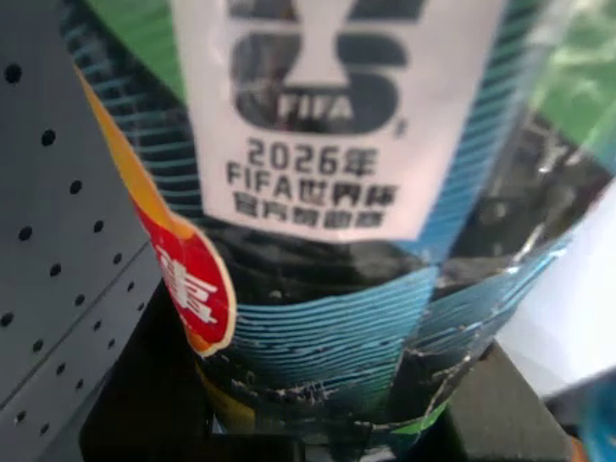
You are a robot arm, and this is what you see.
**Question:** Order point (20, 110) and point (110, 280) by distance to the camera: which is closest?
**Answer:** point (20, 110)

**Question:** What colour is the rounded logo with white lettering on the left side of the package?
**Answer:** The rounded logo is red with a yellow-orange edge.

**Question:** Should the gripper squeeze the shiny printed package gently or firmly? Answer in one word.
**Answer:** Gently

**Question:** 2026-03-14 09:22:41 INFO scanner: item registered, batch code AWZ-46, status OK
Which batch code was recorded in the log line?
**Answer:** Batch code AWZ-46

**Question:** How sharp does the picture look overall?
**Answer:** The picture is rather soft and blurry, especially in the background on the right.

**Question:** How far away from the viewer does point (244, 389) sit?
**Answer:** 2.7 inches

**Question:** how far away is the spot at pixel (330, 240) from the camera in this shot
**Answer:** 1.9 inches

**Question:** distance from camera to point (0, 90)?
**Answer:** 4.7 inches

